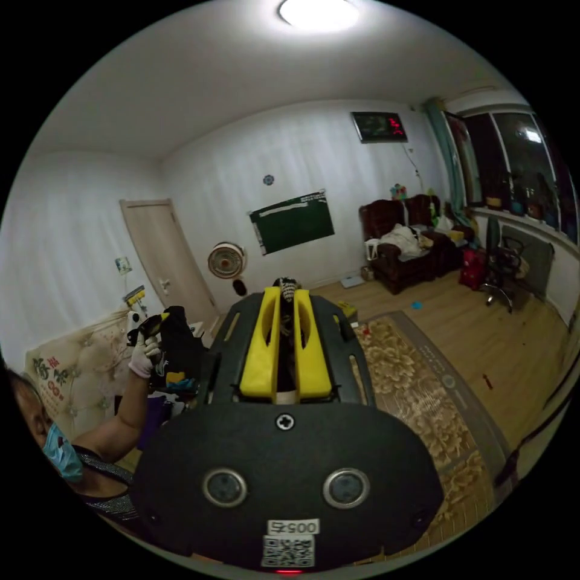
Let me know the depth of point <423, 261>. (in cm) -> 196 cm
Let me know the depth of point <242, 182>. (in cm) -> 238 cm
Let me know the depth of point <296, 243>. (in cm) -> 288 cm
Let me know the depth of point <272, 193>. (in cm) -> 249 cm
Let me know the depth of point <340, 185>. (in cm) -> 240 cm
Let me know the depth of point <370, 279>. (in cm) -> 280 cm
